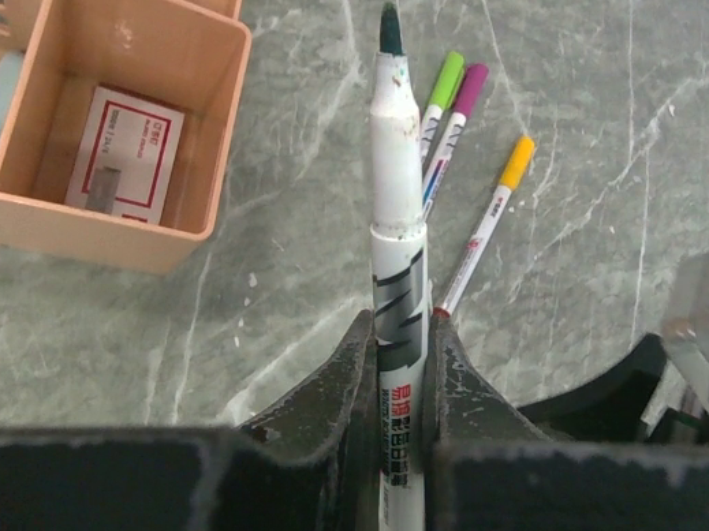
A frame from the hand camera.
(1) How far apart are the point at (209, 194) and the white pen located at (396, 197) in real space, point to point in cm? Answer in a sentence.
Solution: A straight line from the point at (209, 194) to the white pen located at (396, 197) would be 13.7 cm long.
(2) How far off is the point at (286, 174) from whoever took this picture in cm? Answer in a sentence.
Solution: From the lens, the point at (286, 174) is about 31.7 cm away.
(3) Out of the white pen located at (396, 197) and the point at (114, 343), which is closer in? Answer in a sentence.
Solution: Looking at the white pen located at (396, 197) and the point at (114, 343), what sits nearer the lens is the white pen located at (396, 197).
(4) Is the point at (209, 194) less than 50 cm from the camera? Answer yes or no.
Solution: Yes.
(5) Relative to the camera, is the point at (206, 347) nearer than the point at (384, 307)? Answer yes or no.
Solution: No.
(6) Distance between the point at (340, 178) and the point at (206, 347) please
Report lengths in cm. Answer in a sentence.
Solution: Taking depth into account, the point at (340, 178) and the point at (206, 347) are 11.3 cm apart.
